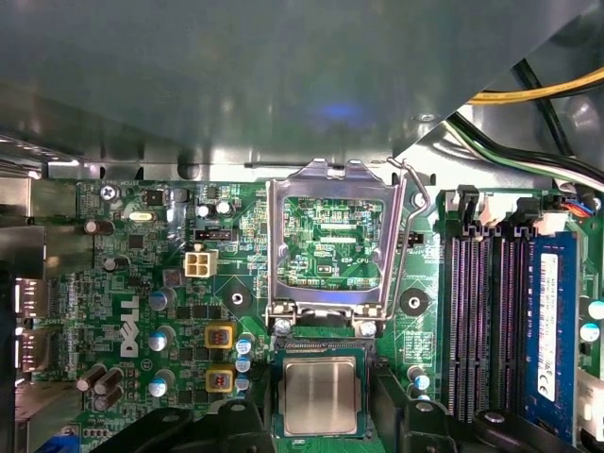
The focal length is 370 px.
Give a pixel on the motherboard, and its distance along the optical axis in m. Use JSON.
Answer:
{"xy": [171, 283], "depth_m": 0.155}

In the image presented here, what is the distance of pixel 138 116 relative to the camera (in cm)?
9.6

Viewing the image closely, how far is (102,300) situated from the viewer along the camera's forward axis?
0.524 feet

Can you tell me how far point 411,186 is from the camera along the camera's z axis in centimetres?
15.9

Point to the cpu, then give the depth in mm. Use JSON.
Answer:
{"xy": [320, 396], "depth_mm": 153}

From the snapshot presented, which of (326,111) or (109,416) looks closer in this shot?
(326,111)

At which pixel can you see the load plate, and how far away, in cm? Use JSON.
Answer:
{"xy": [277, 246], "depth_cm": 15.4}

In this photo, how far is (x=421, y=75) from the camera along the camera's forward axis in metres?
0.067

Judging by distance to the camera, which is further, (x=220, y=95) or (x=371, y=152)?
(x=371, y=152)

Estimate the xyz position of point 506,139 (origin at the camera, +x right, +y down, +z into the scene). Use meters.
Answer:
(0.092, -0.042, 0.167)

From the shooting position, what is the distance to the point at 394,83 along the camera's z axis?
0.232 feet

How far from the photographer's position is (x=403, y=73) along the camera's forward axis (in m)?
0.066

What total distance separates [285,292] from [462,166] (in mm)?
96

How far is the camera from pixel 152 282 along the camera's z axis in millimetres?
159

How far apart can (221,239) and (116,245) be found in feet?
0.151

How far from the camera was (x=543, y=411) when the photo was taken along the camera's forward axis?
0.139 m

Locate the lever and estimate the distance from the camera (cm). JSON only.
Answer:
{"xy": [407, 235], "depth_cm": 15.0}

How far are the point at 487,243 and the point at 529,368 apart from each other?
0.052 m

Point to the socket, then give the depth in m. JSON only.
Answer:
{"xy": [328, 345], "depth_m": 0.156}

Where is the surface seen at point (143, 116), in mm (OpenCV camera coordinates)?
(-41, -30, 96)
